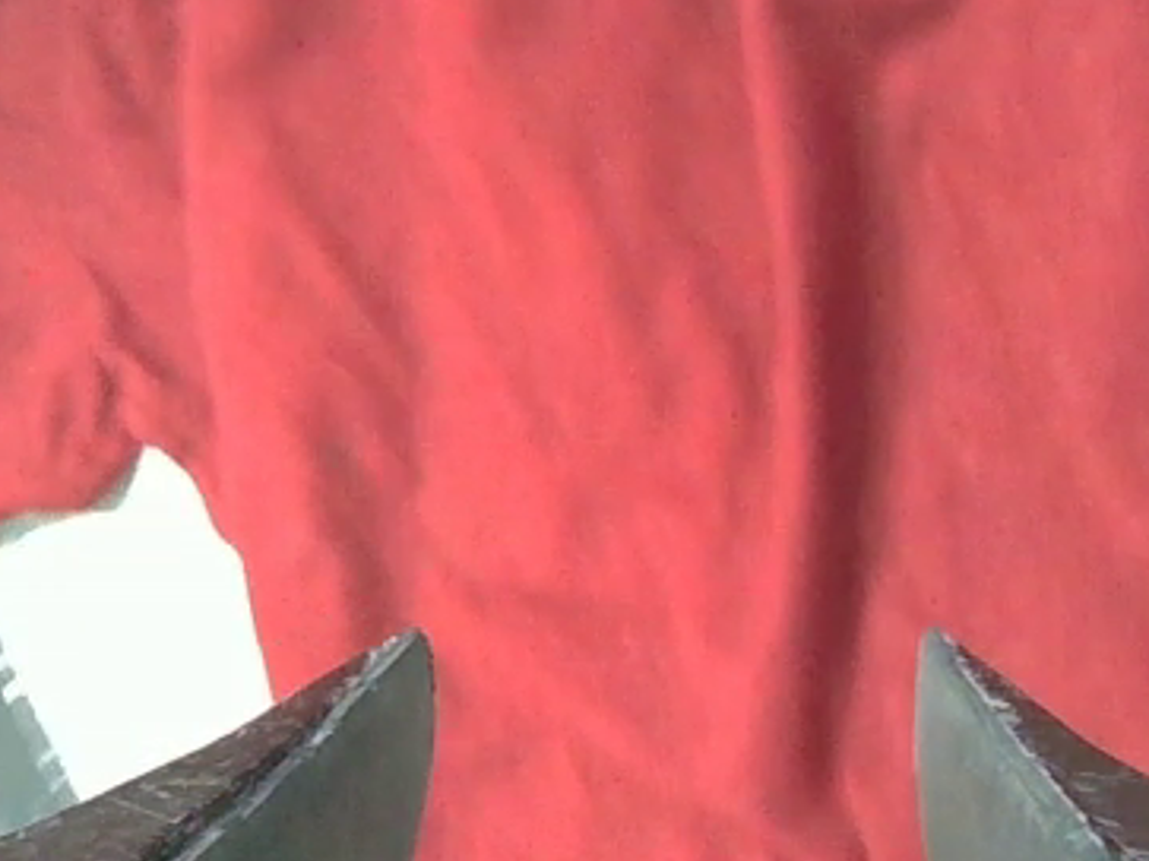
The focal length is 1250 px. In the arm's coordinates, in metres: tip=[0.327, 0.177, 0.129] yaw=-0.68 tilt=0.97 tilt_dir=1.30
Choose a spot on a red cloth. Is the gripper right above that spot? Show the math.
Red cloth: pixel (682, 232)
Where the gripper would land: (975, 598)
Error right in the image: about -0.066 m
Error up in the image: about 0.079 m
Image right, in the arm's axes = (cos(yaw), sin(yaw)) = (cos(-0.68), sin(-0.68)) = (0.778, -0.629)
Image up, in the arm's axes = (-sin(yaw), cos(yaw)) = (0.629, 0.778)
Move = error right * image right + error up * image up = -0.066 * (0.778, -0.629) + 0.079 * (0.629, 0.778) = (-0.002, 0.103) m
New position = tip + move = (0.327, 0.177) + (-0.002, 0.103) = (0.325, 0.280) m
Distance to move = sqrt((-0.002)^2 + 0.103^2) = 0.103 m
Lined up (within 0.02 m)? 0.103 >= 0.02, so no
